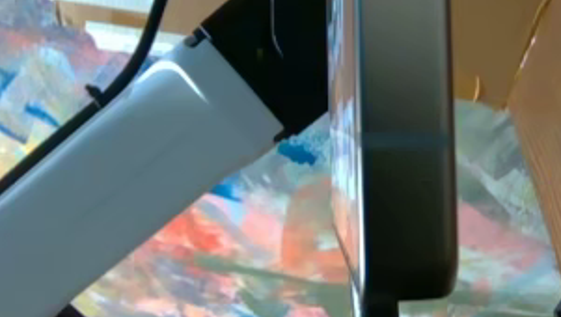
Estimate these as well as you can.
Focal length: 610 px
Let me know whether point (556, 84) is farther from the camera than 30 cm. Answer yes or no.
Yes.
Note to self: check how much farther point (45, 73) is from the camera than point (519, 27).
Relative to the camera, point (45, 73) is deeper than point (519, 27) by 16.9 cm.
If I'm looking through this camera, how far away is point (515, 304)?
Seen from the camera, point (515, 304) lies at a depth of 106.8 cm.
